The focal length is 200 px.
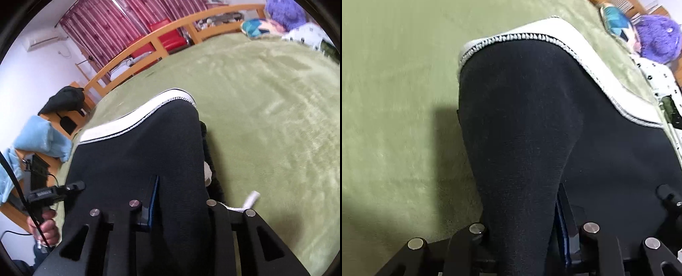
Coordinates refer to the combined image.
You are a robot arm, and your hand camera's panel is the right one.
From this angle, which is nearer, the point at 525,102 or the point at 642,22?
the point at 525,102

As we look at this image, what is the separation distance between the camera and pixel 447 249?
0.225 feet

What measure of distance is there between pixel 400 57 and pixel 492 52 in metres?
0.135

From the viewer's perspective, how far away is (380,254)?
106 mm

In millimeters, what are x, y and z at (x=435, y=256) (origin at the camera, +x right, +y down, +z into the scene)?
(-32, 47, 69)

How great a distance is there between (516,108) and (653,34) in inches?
52.44

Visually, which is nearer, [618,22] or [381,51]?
[381,51]

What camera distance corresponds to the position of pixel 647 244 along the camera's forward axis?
0.195ft

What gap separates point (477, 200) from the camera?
0.555 feet

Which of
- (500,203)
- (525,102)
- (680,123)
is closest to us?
(500,203)

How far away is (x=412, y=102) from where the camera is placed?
17.5 centimetres

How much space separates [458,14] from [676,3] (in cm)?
162.3

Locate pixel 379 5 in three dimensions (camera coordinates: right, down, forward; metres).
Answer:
(-0.189, -0.180, 0.194)

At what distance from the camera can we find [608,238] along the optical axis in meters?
0.068

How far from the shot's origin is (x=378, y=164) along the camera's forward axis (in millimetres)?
135

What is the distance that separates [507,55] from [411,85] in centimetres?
11.8

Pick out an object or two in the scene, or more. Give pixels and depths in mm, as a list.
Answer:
- green bed cover [370, 72]: 160 mm

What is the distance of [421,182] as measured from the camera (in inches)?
5.91
